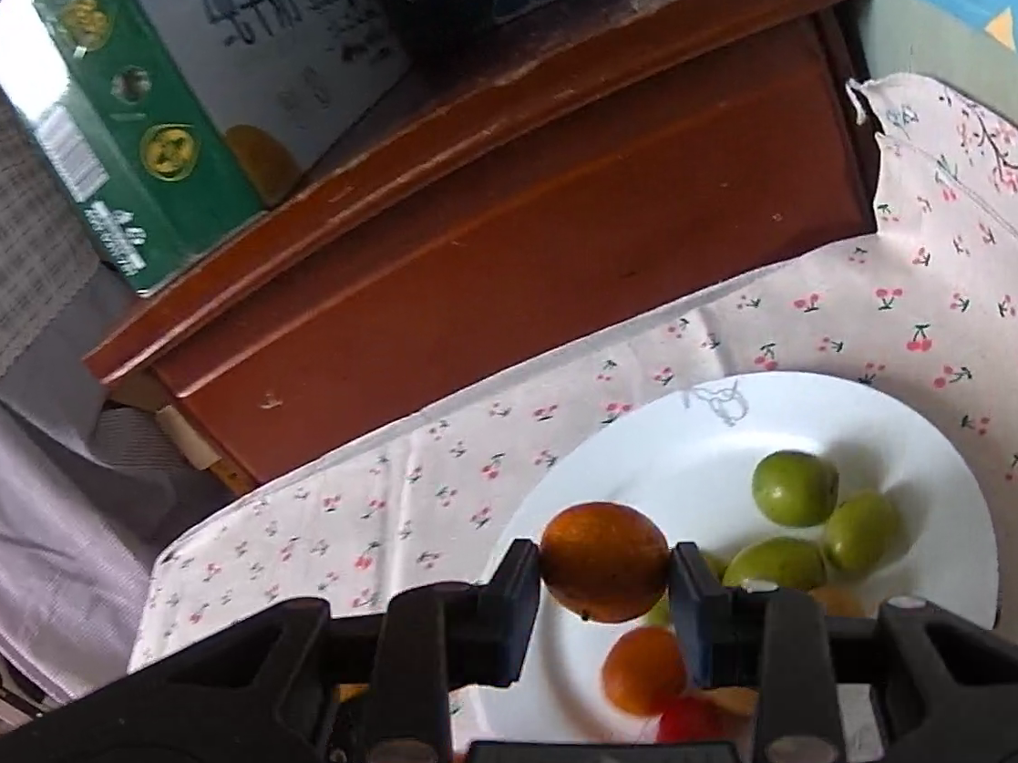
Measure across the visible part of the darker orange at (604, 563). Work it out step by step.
Physical size ≈ 2.6 cm
Opposite edges: (604, 502), (604, 621)
Apparent size = 621 - 502 = 119 px
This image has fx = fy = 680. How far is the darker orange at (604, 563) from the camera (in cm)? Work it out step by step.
Distance = focal length * physical size / apparent size = 680 * 2.6 / 119 = 14.9 cm
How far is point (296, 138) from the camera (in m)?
0.33
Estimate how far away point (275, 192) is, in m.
0.30
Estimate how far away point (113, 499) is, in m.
0.50
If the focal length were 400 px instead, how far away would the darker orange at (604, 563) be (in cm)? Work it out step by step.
Distance = focal length * physical size / apparent size = 400 * 2.6 / 119 = 8.7 cm
